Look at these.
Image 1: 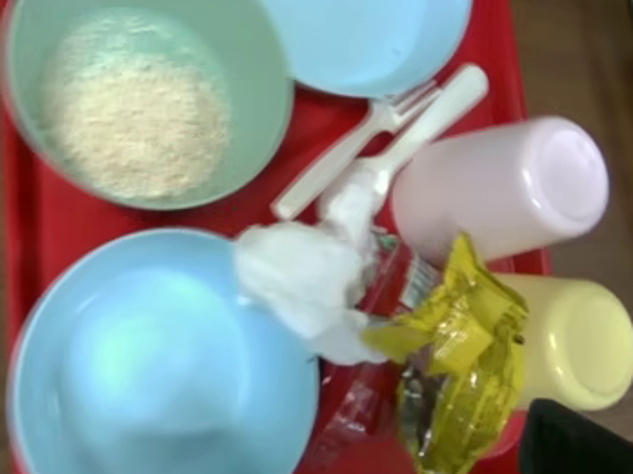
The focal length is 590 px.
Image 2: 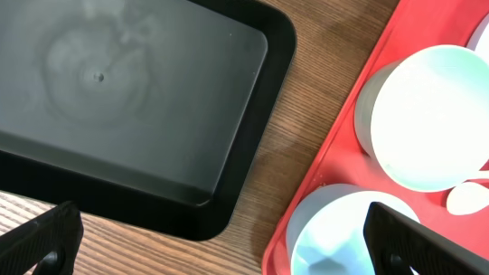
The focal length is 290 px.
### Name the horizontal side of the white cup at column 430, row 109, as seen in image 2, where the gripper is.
left

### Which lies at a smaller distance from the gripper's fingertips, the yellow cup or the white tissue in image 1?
the white tissue

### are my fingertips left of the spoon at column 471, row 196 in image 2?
yes

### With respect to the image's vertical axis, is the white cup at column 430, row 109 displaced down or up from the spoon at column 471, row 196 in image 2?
up

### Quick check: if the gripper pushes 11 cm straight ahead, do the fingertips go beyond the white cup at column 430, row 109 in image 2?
no

